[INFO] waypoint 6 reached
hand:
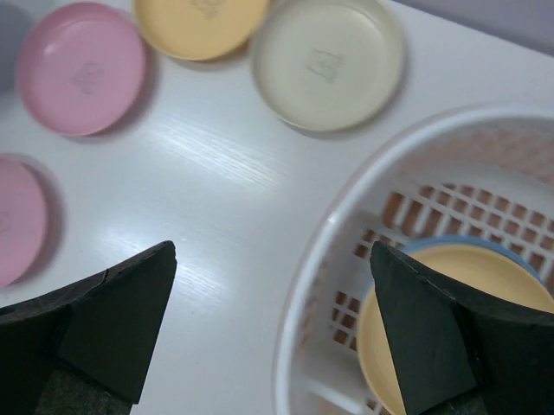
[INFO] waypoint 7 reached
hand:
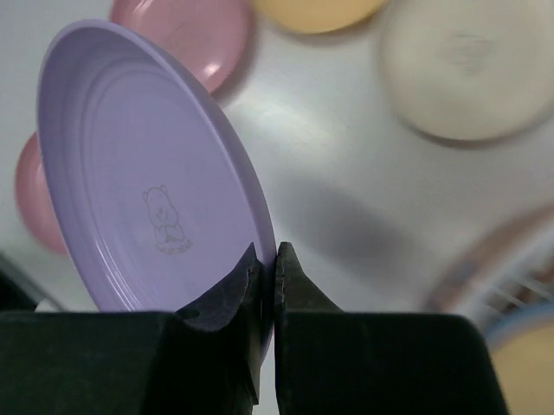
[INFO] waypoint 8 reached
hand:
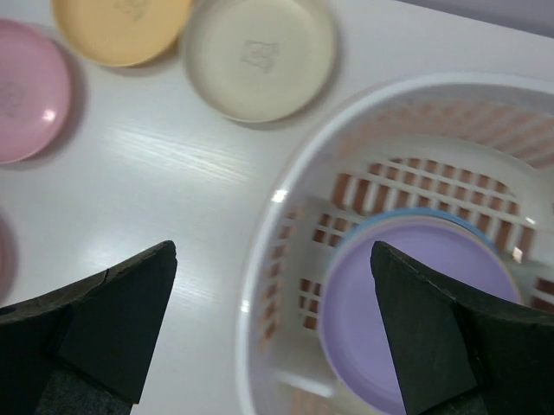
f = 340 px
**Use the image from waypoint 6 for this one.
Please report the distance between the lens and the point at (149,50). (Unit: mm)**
493

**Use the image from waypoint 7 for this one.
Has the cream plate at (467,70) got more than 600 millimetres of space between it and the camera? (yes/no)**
no

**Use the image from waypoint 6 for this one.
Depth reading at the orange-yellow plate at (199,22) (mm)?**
479

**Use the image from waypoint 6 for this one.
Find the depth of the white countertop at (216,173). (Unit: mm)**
469

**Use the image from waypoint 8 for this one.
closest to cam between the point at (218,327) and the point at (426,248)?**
point at (426,248)

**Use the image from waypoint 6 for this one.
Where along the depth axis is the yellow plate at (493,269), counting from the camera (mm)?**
343

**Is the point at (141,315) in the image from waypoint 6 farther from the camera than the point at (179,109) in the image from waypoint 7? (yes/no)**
no

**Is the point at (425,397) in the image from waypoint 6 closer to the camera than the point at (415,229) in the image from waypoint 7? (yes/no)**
yes

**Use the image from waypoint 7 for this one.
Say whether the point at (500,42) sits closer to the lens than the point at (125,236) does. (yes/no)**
no

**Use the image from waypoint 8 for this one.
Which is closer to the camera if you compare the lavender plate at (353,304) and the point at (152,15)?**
lavender plate at (353,304)

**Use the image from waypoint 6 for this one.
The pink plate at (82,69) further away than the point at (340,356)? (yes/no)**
yes

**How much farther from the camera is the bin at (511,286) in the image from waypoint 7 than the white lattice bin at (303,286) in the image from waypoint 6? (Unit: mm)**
62

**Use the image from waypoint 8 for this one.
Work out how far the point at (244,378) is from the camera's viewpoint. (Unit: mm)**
285

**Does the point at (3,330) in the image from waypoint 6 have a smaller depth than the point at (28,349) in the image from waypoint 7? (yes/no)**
no

